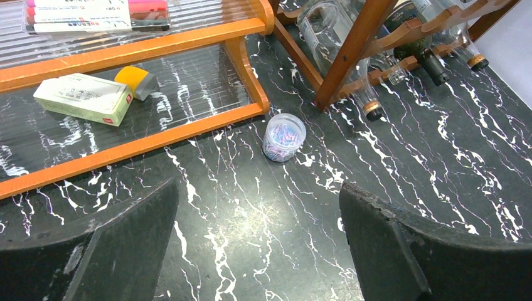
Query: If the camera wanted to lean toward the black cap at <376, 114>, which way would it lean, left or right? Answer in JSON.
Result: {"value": "right"}
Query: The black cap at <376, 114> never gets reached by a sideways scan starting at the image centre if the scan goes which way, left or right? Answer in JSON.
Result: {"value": "left"}
